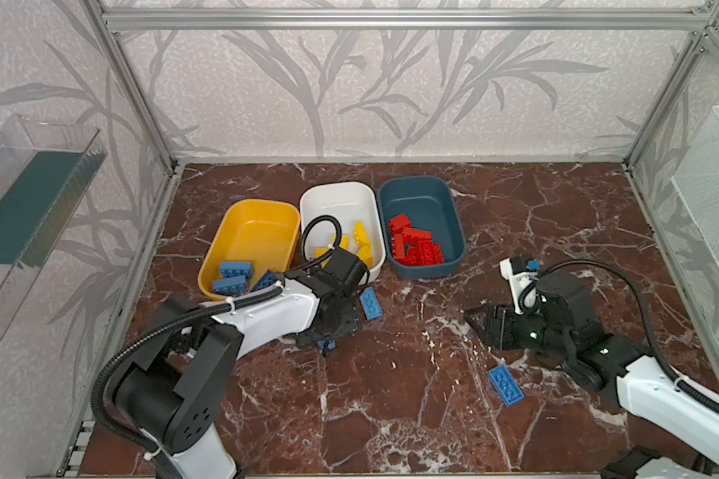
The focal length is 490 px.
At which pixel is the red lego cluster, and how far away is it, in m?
(412, 246), 1.038 m
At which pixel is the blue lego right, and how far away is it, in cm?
(500, 375), 86.7 cm
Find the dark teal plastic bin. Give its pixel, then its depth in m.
(431, 202), 1.136 m
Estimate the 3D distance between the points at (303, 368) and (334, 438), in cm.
13.8
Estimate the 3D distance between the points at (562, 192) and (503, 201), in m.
0.149
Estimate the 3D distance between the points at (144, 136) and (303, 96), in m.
0.388
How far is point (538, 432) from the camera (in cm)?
82.9
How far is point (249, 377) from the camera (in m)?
0.888
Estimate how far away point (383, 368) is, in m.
0.898
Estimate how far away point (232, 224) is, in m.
1.055
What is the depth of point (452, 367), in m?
0.897
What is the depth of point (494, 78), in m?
1.100
